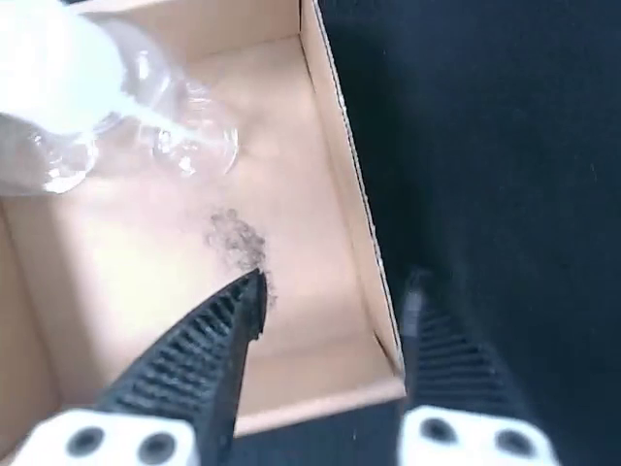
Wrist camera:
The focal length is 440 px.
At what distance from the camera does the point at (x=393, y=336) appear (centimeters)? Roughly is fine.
~15 cm
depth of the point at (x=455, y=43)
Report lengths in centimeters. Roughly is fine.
~19 cm
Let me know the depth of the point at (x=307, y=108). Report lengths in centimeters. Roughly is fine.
~19 cm
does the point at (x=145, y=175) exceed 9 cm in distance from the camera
Yes
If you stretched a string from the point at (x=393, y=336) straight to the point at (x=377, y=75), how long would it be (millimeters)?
~108 mm
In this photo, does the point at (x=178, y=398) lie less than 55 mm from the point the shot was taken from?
No
